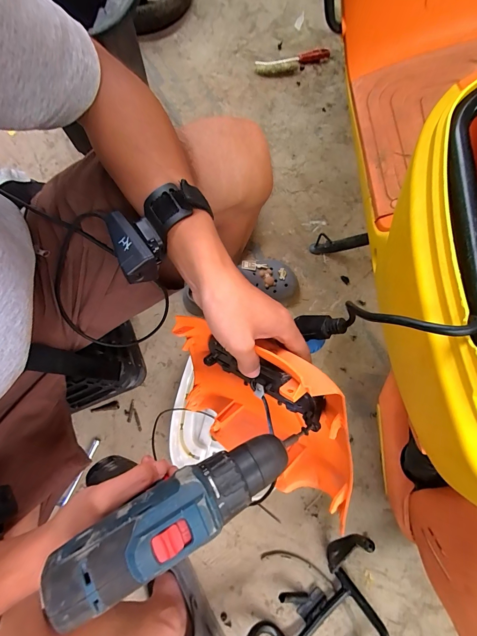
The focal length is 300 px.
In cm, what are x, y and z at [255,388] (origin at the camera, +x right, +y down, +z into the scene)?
(1.8, 7.6, 32.2)

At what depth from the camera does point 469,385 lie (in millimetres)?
174

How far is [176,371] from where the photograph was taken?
69.8cm

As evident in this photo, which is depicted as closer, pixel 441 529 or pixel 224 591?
pixel 441 529

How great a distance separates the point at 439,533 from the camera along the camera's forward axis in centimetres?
36.8

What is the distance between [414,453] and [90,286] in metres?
0.51

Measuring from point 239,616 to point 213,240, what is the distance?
726 millimetres

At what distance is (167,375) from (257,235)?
0.41m

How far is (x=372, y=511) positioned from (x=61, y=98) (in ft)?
2.69

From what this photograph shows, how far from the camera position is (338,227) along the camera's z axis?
0.77 m

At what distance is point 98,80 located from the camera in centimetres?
26.4

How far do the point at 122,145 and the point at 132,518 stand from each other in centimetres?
30.2

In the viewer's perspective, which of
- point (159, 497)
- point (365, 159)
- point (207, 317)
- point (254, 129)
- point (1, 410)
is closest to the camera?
point (159, 497)

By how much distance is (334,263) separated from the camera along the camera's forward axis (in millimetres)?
751

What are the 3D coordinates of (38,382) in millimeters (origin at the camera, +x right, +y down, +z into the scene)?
(-254, 82, 382)

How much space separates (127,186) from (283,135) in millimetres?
669

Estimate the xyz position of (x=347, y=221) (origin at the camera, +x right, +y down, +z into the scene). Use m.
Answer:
(0.277, -0.244, 0.766)

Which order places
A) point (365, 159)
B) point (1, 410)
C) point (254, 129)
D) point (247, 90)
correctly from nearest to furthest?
point (254, 129), point (1, 410), point (365, 159), point (247, 90)

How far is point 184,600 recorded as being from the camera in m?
0.55

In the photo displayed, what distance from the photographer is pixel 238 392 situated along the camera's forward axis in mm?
411

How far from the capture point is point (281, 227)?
0.77 meters

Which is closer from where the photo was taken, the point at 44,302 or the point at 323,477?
the point at 323,477

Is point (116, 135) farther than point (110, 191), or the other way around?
point (110, 191)
